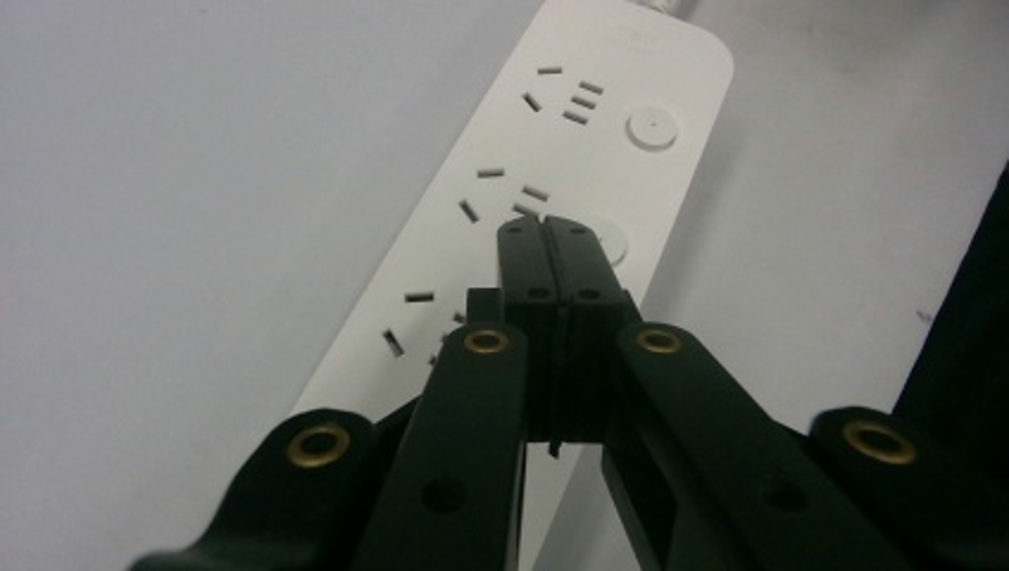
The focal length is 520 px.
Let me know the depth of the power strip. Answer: 15.6 centimeters.
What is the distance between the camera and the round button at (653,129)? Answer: 15.5 centimeters.
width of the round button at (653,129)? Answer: 1.5 centimeters.
